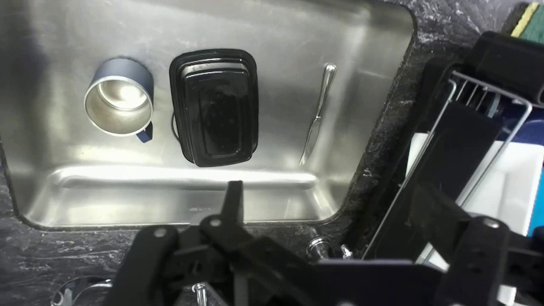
Out of the sink and the white dish, closest to the camera is the white dish.
The white dish located at (520, 183) lies at a distance from the black tub located at (219, 114) of about 42.1 centimetres.
Measured across, the black tub comes to 14.9 centimetres.
Relative to the camera, the black tub sits at a depth of 52.7 centimetres.
Judging from the image, the black tub is about 21.4 centimetres long.
